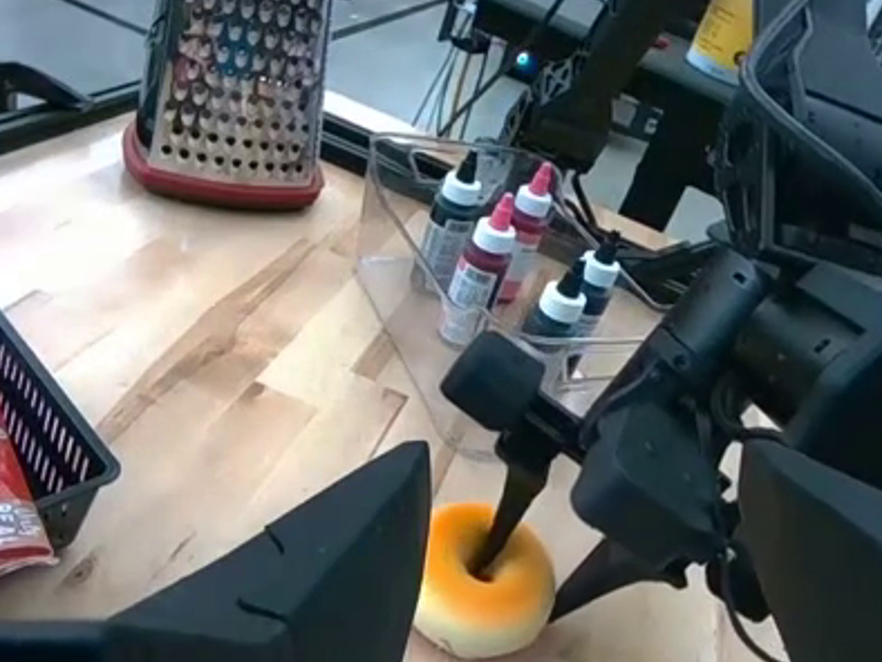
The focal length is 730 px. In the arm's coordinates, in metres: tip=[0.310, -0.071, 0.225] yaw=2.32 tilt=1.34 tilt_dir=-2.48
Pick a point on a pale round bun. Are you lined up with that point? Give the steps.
Pale round bun: pixel (482, 616)
Where the gripper would land if lowered straight down: below the image
Gap right in the image ≈ 0.049 m
Gap up in the image ≈ 0.131 m
Image right, in the arm's axes = (cos(yaw), sin(yaw)) = (cos(2.32), sin(2.32)) = (-0.681, 0.732)
Image up, in the arm's axes = (-sin(yaw), cos(yaw)) = (-0.732, -0.681)
Move = gap right · image right + gap up · image up = 0.049 · (-0.681, 0.732) + 0.131 · (-0.732, -0.681) = (-0.129, -0.053) m
Target = tip + move = (0.310, -0.071) + (-0.129, -0.053) = (0.181, -0.124) m
Distance to move = √((-0.129)² + (-0.053)²) = 0.139 m
Lined up (within 0.02 m)? 0.139 ≥ 0.02, so no
